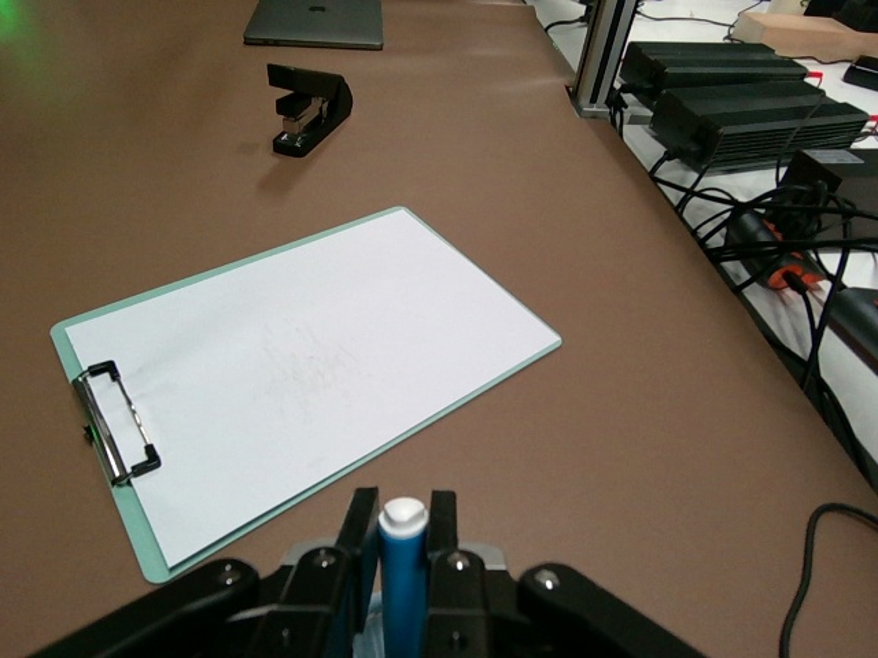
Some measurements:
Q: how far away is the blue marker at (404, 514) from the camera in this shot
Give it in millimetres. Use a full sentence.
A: Relative to the camera, the blue marker at (404, 514) sits at a depth of 140 millimetres.
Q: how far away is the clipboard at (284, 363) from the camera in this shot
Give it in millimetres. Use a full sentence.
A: Relative to the camera, the clipboard at (284, 363) sits at a depth of 371 millimetres.
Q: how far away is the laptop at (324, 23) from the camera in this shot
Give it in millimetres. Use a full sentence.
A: Relative to the camera, the laptop at (324, 23) sits at a depth of 861 millimetres.
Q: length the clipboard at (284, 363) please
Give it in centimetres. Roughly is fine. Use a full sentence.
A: The real-world length of the clipboard at (284, 363) comes to approximately 31 centimetres.
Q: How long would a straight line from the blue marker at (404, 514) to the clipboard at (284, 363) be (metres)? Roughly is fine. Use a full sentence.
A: A string stretched from the blue marker at (404, 514) to the clipboard at (284, 363) would measure 0.25 metres.
